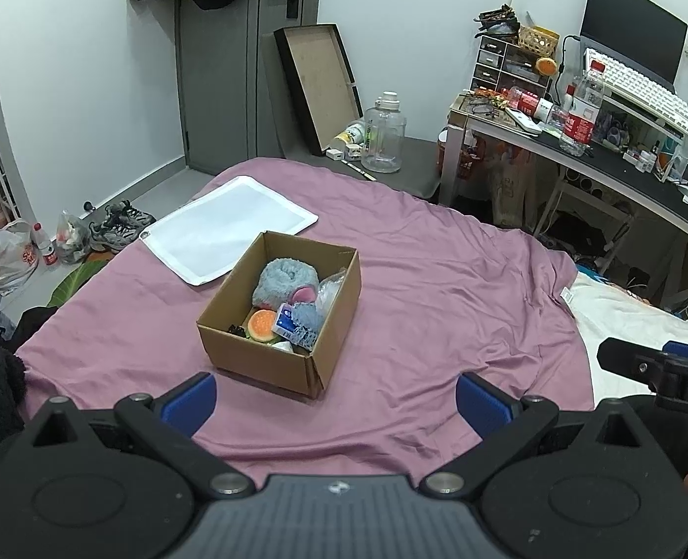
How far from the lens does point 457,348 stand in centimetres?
53.5

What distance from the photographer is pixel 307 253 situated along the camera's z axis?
54.6 cm

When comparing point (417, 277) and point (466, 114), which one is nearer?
point (417, 277)

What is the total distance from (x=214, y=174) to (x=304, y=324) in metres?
1.578

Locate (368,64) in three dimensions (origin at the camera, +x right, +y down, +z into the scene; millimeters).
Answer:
(90, -766, 1148)

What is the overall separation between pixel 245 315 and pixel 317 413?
0.630ft

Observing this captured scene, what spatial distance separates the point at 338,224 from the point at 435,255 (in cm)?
20.4

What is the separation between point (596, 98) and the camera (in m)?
0.547

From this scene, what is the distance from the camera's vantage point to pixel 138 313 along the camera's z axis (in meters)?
0.535

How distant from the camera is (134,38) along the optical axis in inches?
45.68

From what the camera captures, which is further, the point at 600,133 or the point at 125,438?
the point at 600,133

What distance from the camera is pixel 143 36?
1.197m

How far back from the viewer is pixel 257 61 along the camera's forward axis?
1.309 metres

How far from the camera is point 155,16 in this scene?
3.891 feet

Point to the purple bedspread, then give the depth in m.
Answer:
[440, 295], 0.613 m

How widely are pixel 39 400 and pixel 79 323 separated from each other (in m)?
0.157

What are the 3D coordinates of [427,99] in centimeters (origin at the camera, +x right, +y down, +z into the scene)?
(29.0, -62.5, 114.3)

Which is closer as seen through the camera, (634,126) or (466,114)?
(466,114)
